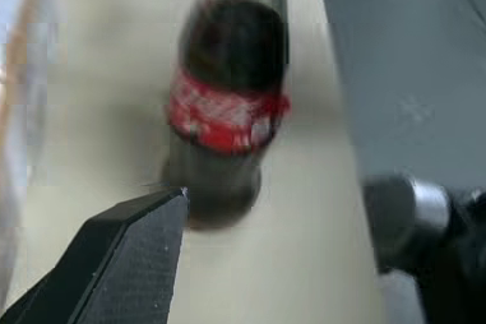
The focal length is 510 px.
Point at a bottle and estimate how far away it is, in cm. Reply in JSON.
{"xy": [228, 102], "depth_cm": 21.1}
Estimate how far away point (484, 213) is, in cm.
43.5
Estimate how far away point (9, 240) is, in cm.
23.2
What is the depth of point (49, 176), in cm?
27.4
